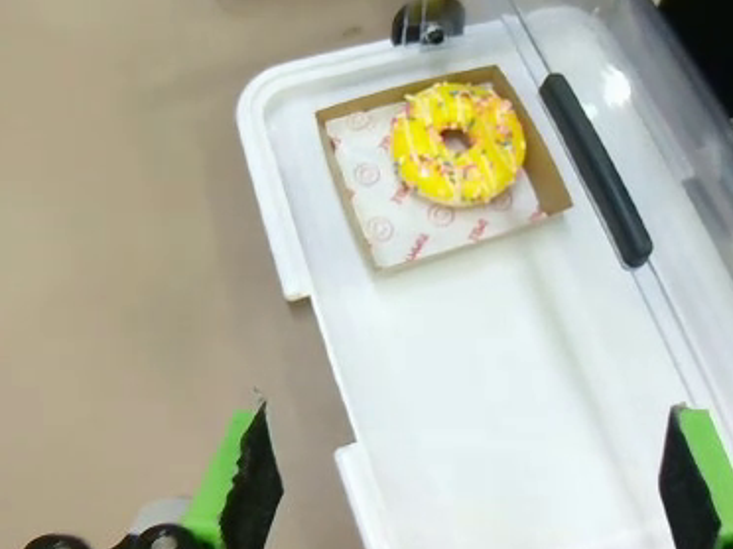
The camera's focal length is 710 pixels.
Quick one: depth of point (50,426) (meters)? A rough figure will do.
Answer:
About 0.44 meters.
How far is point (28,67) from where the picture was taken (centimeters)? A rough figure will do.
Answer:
About 56 centimeters.
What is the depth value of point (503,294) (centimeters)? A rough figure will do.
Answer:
About 47 centimeters.
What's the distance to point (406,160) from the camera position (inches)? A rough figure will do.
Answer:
About 19 inches.
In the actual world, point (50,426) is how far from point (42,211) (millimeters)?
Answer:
About 162 millimeters.
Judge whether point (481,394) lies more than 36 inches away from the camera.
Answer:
No.
